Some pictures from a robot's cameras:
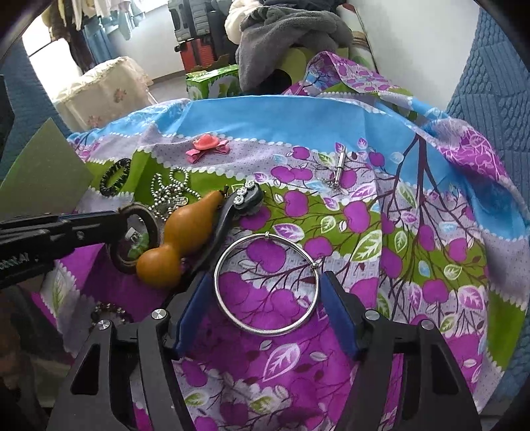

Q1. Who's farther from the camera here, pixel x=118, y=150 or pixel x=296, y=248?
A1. pixel x=118, y=150

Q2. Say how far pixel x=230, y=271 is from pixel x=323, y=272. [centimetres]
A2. 5.8 centimetres

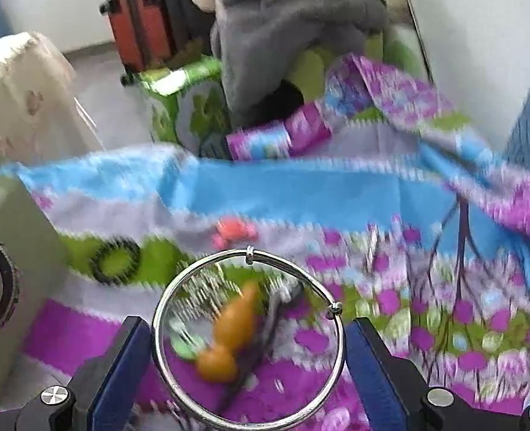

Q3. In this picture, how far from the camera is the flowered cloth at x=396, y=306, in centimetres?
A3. 27.0 centimetres

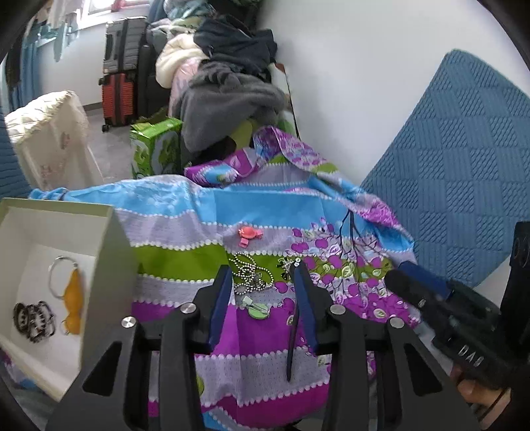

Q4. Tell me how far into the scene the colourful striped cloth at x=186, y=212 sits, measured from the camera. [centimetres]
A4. 28.2 centimetres

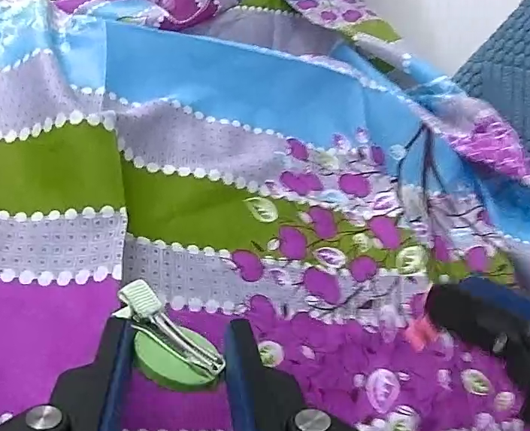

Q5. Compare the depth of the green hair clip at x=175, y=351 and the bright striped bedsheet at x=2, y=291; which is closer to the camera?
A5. the green hair clip

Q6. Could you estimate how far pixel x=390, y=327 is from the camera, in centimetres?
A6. 26.8 centimetres

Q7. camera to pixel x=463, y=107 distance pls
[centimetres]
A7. 39.6 centimetres

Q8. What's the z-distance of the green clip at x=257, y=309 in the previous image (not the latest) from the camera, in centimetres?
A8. 22.7 centimetres

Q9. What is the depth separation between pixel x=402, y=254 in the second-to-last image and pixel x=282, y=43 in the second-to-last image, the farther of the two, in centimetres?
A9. 40.4 centimetres

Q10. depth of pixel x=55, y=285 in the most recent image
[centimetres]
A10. 18.0 centimetres

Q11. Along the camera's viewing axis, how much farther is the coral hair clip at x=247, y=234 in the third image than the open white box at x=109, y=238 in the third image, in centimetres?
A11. 16.4 centimetres

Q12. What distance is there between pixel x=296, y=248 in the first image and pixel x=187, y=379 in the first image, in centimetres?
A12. 11.3 centimetres

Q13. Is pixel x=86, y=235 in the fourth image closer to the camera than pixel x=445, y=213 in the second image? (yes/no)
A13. yes

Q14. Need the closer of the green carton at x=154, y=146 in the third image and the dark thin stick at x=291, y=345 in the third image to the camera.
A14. the dark thin stick

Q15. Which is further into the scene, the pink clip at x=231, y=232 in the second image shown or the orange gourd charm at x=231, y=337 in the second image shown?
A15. the pink clip

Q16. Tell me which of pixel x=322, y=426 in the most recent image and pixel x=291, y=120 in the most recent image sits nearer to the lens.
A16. pixel x=322, y=426 in the most recent image

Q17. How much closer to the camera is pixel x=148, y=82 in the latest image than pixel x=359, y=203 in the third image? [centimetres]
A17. 14.1 centimetres

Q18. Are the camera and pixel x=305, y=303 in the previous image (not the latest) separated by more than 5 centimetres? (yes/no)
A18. yes

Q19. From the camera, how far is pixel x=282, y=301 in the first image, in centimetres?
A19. 11.6 centimetres

